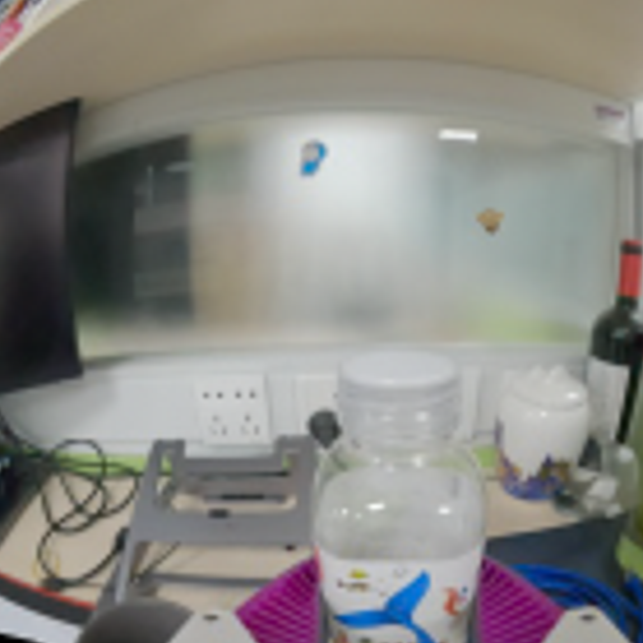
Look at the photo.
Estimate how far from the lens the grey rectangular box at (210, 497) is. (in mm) 382 millimeters
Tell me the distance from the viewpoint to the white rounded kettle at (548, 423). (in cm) 31.0 centimeters
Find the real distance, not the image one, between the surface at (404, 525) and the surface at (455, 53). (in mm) 425 millimeters
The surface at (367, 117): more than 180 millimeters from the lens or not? yes
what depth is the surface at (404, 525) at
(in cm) 8.6 centimeters
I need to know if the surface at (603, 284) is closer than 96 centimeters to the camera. yes
